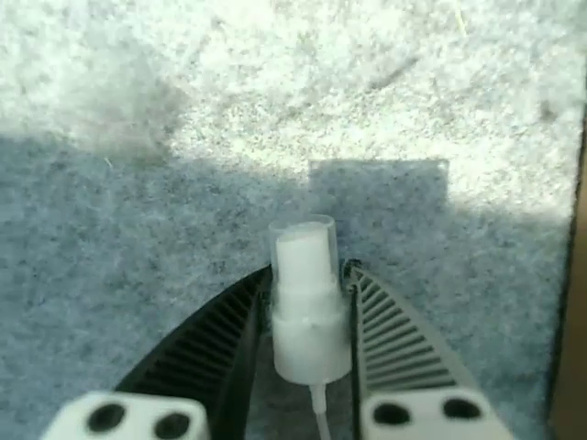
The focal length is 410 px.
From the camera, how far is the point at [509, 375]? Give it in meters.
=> 0.131 m
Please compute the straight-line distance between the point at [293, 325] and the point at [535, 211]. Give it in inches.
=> 2.8 in
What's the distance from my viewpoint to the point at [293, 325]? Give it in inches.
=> 4.4 in
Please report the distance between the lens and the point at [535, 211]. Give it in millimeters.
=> 111 mm
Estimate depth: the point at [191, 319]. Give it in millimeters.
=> 104 mm
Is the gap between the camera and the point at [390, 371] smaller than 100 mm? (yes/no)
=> Yes
